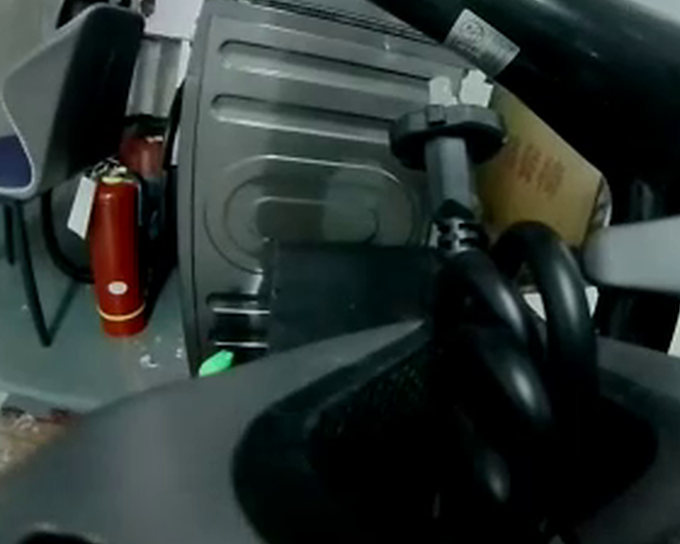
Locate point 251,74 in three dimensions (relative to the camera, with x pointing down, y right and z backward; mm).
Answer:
(-317, -168, -581)

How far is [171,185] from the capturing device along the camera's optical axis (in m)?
0.737

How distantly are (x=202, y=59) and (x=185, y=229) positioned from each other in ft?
1.025

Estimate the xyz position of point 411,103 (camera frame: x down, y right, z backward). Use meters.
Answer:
(-0.310, 0.121, -0.628)

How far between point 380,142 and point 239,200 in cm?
28.2

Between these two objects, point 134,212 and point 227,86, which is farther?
point 134,212

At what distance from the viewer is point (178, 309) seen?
115.2 cm

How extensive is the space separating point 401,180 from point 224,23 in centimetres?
43.3

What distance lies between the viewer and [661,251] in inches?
3.68

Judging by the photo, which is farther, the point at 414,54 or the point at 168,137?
the point at 168,137

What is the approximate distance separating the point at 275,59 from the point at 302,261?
1.173ft

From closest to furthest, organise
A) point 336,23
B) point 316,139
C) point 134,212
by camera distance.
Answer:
point 336,23 → point 316,139 → point 134,212

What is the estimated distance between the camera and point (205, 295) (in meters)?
0.809

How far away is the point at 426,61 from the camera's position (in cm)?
58.7

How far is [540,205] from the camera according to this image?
699 millimetres

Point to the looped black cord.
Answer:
(511, 295)

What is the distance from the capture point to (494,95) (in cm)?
86.1

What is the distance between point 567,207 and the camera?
0.619 metres
